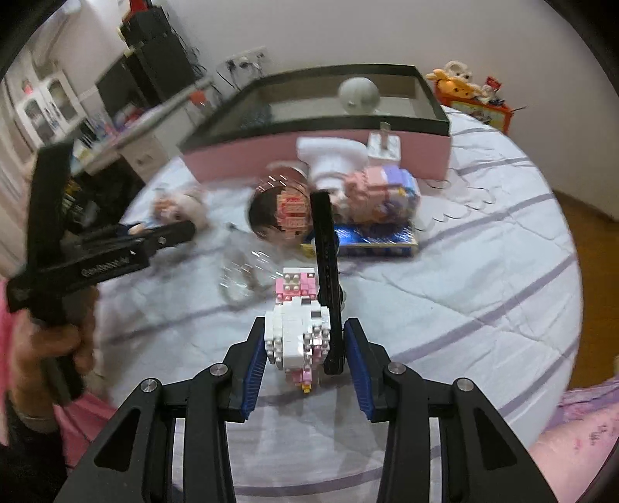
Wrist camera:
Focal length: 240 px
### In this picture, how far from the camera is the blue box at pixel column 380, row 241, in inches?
6 in.

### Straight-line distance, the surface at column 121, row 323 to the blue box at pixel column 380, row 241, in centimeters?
24 cm.

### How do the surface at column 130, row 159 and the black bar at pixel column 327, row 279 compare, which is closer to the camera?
The black bar at pixel column 327, row 279.

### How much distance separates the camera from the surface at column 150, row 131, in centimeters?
73 cm.

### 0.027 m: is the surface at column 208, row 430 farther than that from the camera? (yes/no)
Yes.

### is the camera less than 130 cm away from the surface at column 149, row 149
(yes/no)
Yes.

